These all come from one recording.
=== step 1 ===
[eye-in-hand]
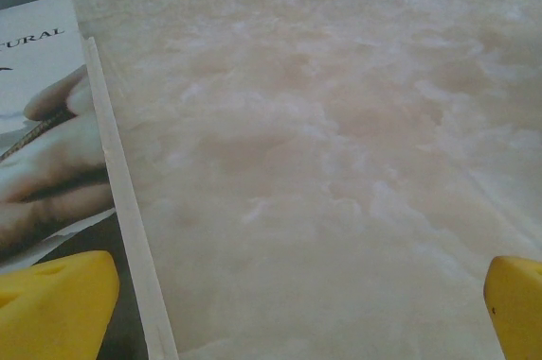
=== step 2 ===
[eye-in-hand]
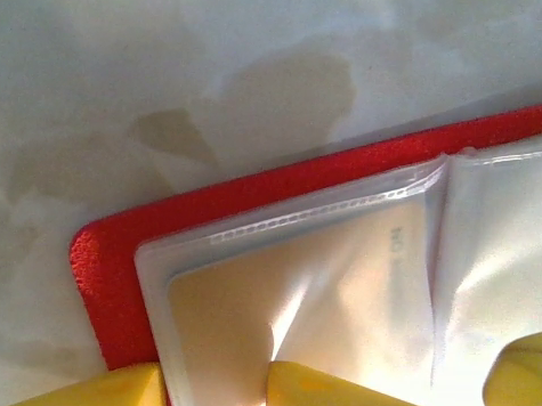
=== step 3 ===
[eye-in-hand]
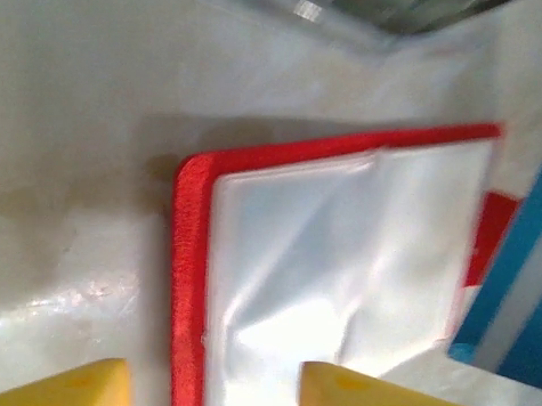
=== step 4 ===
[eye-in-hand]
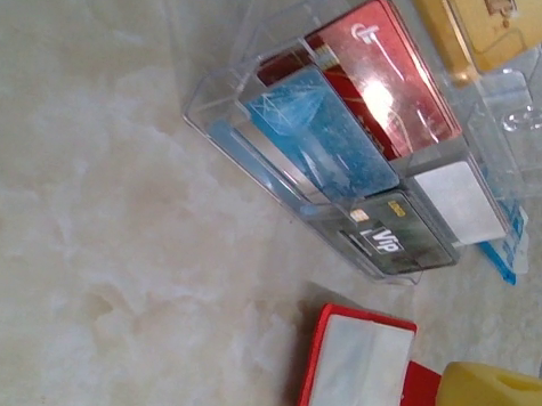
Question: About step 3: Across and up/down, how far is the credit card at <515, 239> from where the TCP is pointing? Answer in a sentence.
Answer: Shift 3.9 in to the right and 0.1 in up.

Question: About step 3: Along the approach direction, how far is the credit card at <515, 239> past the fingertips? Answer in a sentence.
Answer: It's 2.3 in.

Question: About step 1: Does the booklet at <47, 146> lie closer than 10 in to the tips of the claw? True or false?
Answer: True

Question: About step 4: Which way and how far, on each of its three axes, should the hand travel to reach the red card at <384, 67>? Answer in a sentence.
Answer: Move 2.7 in to the right, 1.9 in up and 4.8 in forward.

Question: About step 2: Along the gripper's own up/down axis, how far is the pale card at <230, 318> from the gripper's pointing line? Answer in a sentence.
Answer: Nudge it 0.7 in up.

